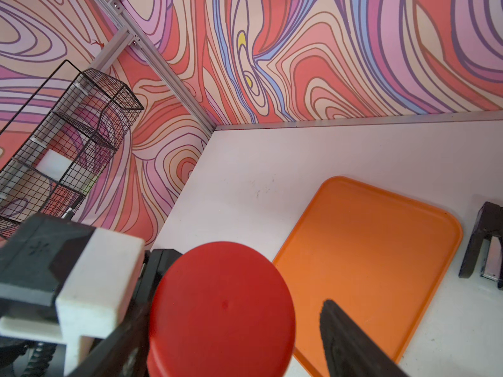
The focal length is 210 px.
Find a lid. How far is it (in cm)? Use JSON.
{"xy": [221, 313], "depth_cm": 8.5}
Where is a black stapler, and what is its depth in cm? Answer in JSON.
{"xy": [492, 246], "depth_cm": 27.7}
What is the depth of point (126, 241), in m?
0.097
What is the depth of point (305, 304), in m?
0.383
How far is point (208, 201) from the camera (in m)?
0.661
